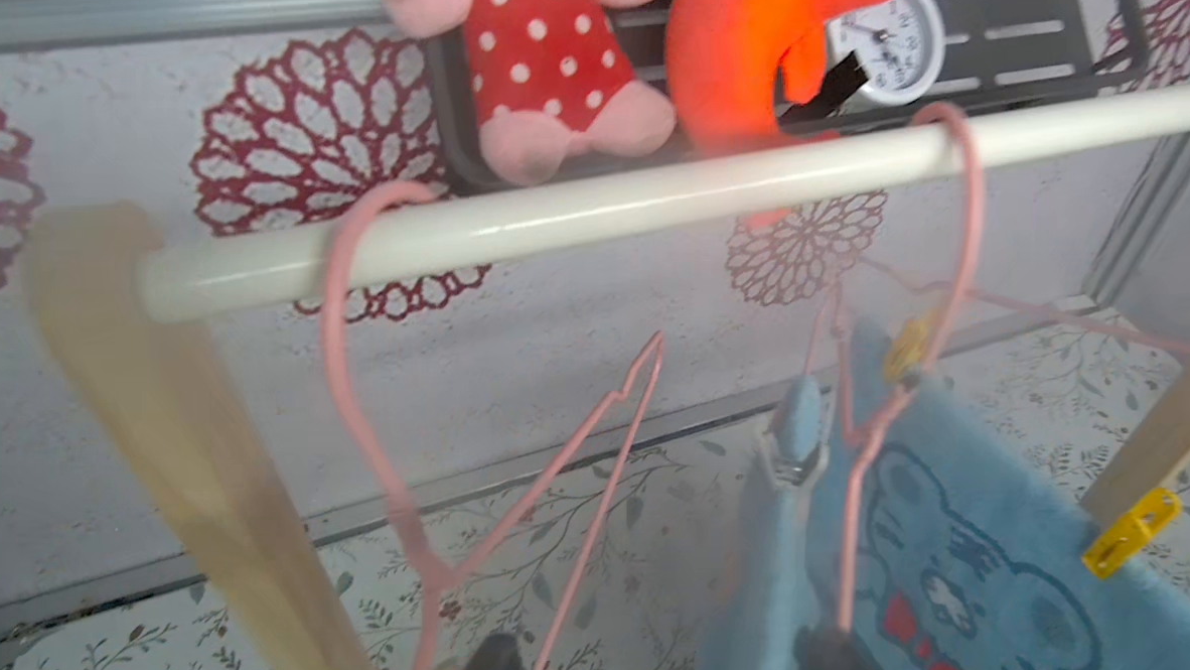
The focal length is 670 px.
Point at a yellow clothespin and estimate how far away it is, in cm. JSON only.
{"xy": [1160, 506], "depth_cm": 29.9}
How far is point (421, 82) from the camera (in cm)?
40.9
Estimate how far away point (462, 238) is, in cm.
12.4
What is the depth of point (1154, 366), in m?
0.735
